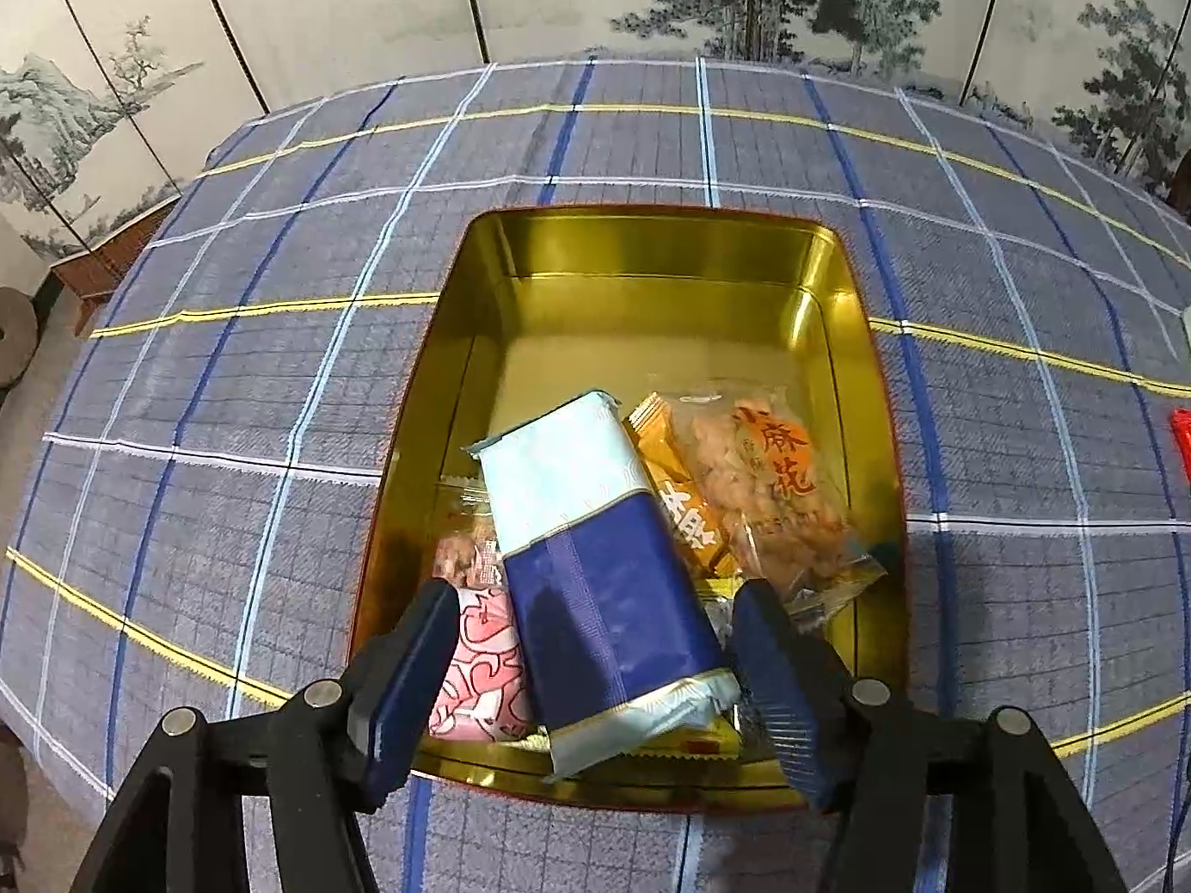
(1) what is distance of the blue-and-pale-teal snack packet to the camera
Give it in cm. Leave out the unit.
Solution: 15.6
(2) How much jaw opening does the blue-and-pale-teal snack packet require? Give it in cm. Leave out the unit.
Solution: 5.3
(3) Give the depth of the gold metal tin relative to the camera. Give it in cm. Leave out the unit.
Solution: 24.5
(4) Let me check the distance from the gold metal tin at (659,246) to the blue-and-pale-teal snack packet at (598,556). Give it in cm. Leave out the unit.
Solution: 16.2
